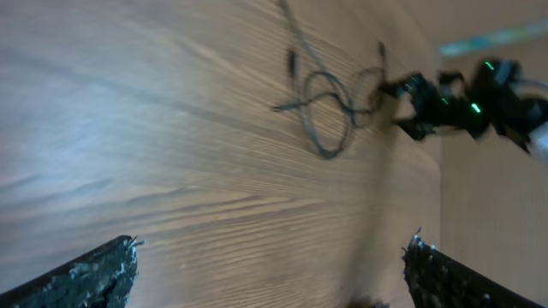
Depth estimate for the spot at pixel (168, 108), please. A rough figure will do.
Roughly 29 cm.
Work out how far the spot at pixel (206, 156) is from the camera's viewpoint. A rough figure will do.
Roughly 32 cm.
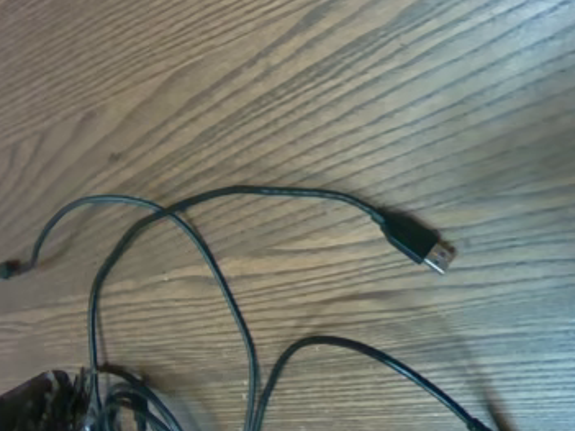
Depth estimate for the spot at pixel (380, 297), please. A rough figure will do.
Roughly 30 cm.
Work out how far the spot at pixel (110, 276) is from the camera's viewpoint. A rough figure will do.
Roughly 40 cm.
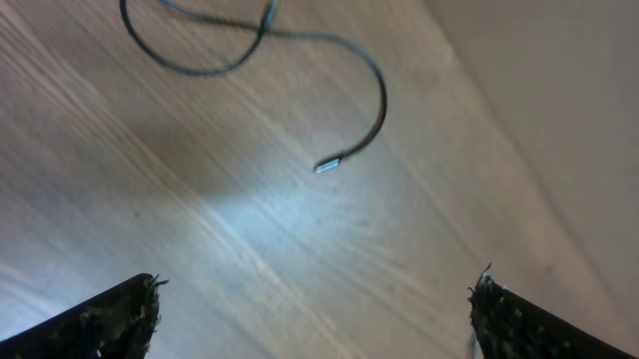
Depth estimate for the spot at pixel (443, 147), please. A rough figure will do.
Roughly 45 cm.
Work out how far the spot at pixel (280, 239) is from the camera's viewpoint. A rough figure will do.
Roughly 38 cm.
